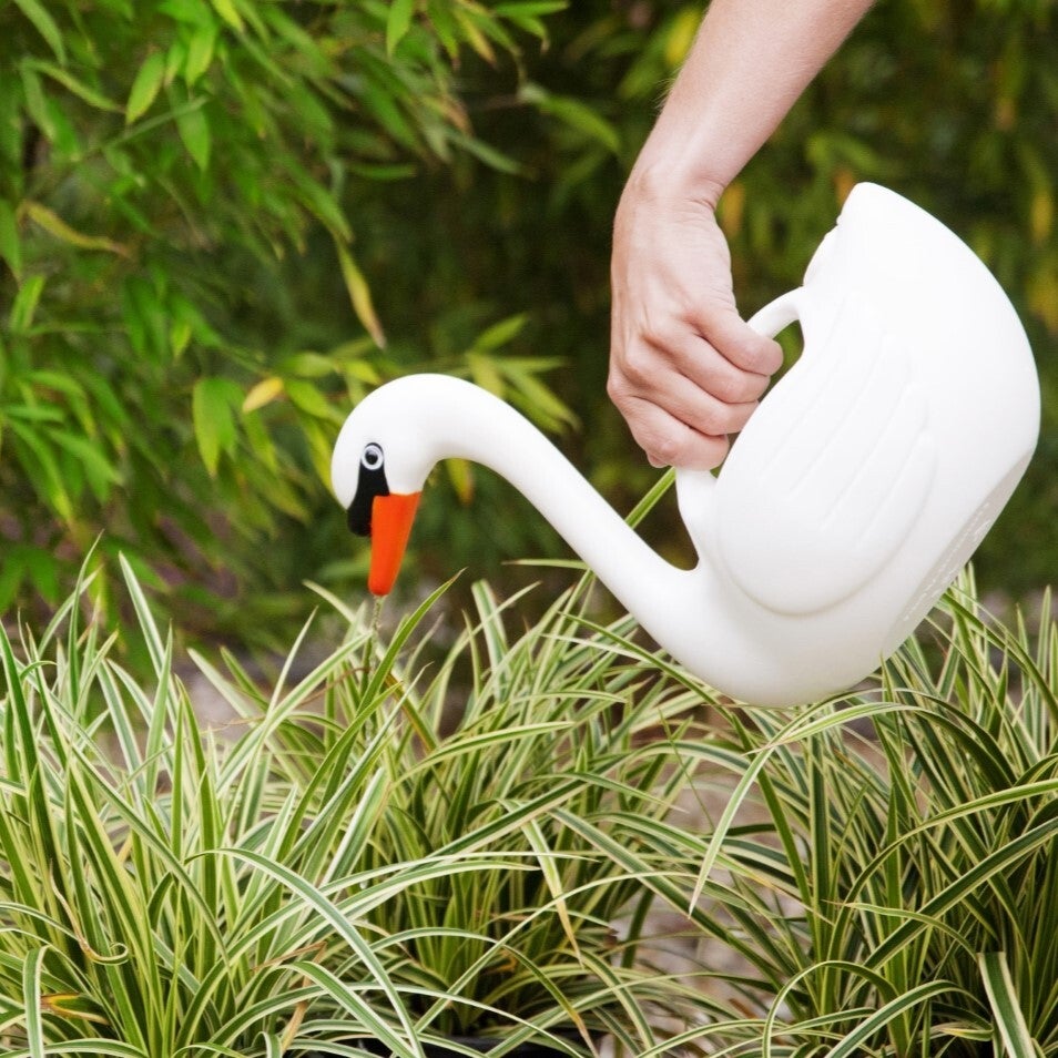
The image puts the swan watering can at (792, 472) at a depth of 113 centimeters.
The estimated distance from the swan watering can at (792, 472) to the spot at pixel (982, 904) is 34 centimeters.
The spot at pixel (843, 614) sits 115 centimeters from the camera.
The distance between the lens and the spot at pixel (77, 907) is 130 centimeters.
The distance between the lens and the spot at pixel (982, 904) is 133 centimeters.
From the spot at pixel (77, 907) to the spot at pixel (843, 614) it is 47 centimeters.
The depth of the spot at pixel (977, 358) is 114 centimeters.
